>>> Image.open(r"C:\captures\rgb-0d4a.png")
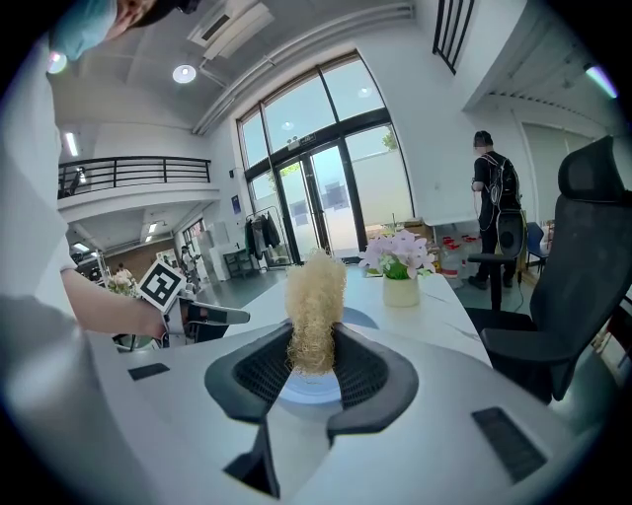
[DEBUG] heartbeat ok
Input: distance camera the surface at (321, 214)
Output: 9.7 feet
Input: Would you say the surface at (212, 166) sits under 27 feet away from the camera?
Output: Yes
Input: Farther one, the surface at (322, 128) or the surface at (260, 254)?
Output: The surface at (260, 254)
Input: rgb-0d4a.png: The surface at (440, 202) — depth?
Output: 5.6 feet
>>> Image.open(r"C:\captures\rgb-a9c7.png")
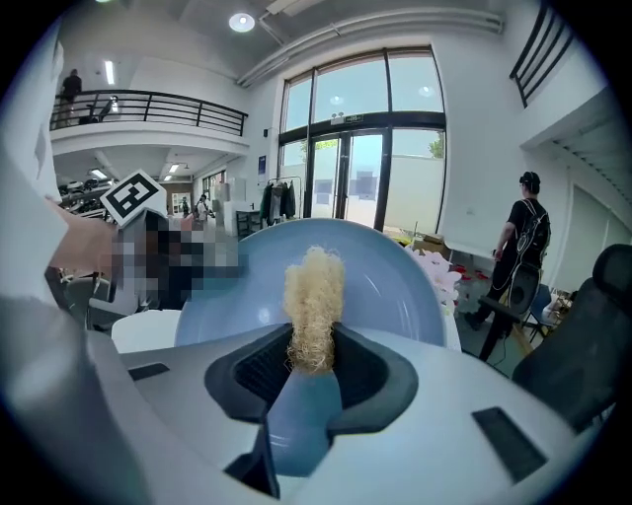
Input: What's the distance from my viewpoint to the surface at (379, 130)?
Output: 6.8 feet
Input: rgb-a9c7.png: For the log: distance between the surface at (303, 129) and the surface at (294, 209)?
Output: 6.1 feet
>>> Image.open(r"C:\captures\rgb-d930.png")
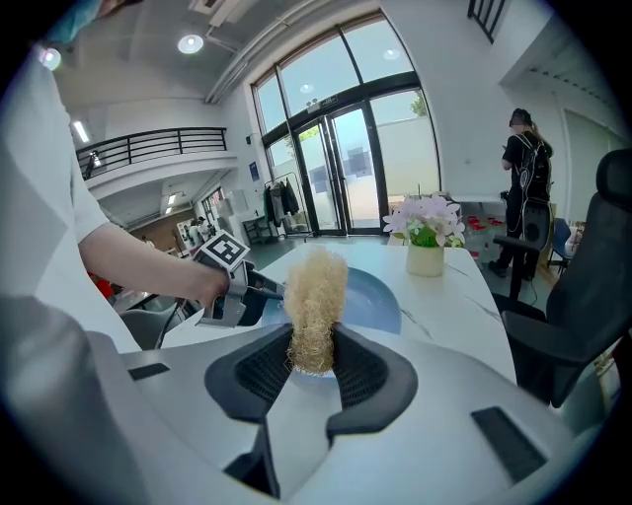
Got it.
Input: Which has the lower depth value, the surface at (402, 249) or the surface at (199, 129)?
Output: The surface at (402, 249)
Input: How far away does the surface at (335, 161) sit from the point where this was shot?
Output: 8.4 feet
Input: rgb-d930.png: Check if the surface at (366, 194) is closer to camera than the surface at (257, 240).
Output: Yes
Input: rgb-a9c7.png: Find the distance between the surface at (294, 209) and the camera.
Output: 10.1 feet
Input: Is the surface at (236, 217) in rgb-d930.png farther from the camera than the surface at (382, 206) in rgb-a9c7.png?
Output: Yes
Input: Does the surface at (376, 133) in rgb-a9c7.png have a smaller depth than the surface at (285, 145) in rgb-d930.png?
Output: Yes
